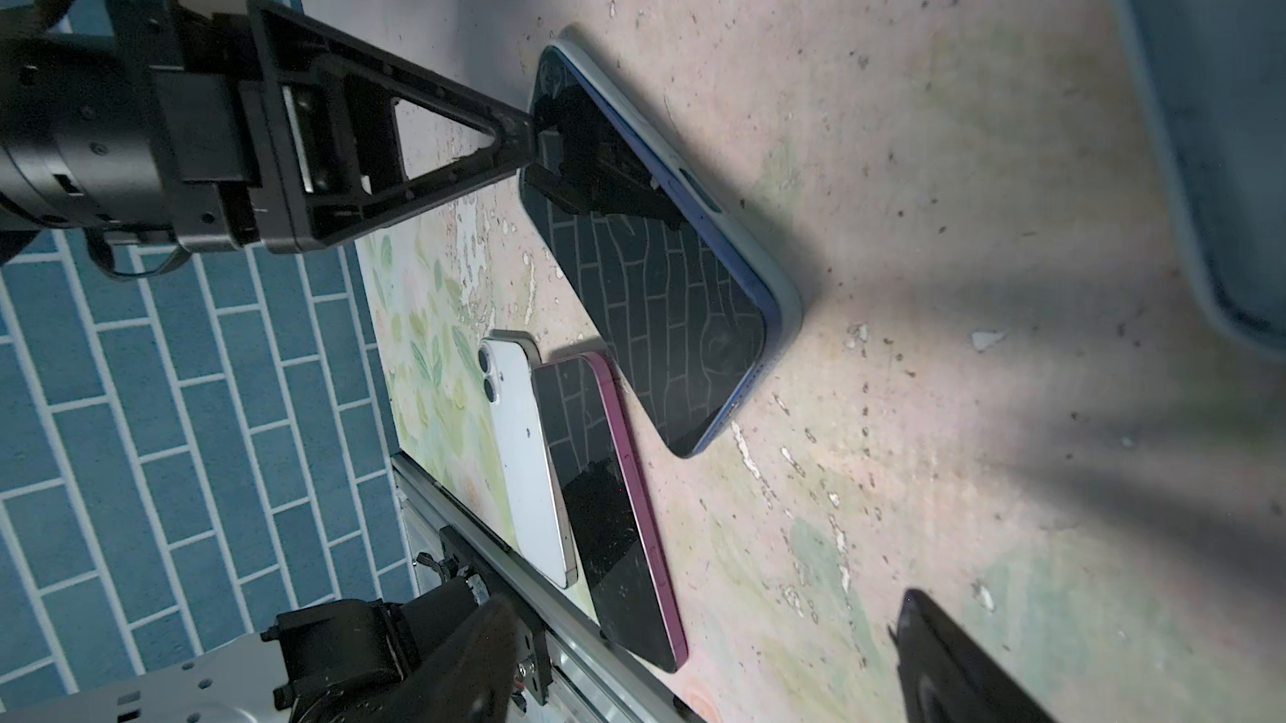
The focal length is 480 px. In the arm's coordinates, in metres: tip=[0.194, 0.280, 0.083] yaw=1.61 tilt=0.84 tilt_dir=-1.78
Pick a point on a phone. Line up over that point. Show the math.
Phone: pixel (689, 299)
Going straight down, the gripper lands at: (869, 481)
Error right in the image ≈ -0.060 m
Error up in the image ≈ 0.043 m
Image right, in the arm's axes = (cos(yaw), sin(yaw)) = (cos(1.61), sin(1.61)) = (-0.039, 0.999)
Image up, in the arm's axes = (-sin(yaw), cos(yaw)) = (-0.999, -0.039)
Move = error right × image right + error up × image up = -0.060 × (-0.039, 0.999) + 0.043 × (-0.999, -0.039) = (-0.041, -0.062) m
Target = tip + move = (0.194, 0.280) + (-0.041, -0.062) = (0.153, 0.218) m
Length of the move = √((-0.041)² + (-0.062)²) = 0.074 m
Lined up to begin with (within 0.02 m)? 0.074 ≥ 0.02, so no
